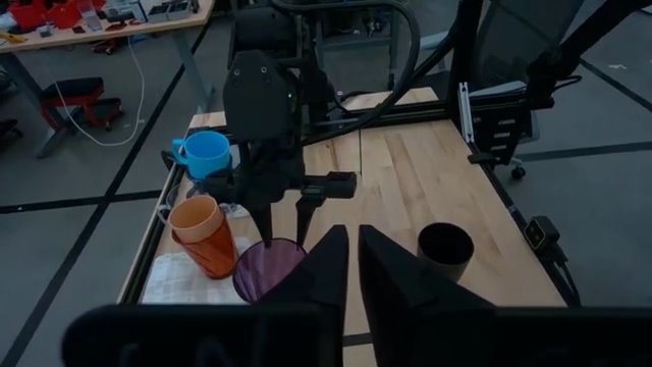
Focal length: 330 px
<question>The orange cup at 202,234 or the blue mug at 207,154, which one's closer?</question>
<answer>The orange cup, by the look of it.</answer>
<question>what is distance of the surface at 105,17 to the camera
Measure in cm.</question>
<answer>220.1 cm.</answer>
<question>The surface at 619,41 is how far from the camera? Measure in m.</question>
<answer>Somewhere near 3.058 m.</answer>
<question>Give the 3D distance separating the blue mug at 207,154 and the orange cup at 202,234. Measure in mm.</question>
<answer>~233 mm</answer>
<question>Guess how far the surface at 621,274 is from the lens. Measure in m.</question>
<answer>1.432 m from the camera.</answer>
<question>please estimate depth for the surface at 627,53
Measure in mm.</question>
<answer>About 2889 mm.</answer>
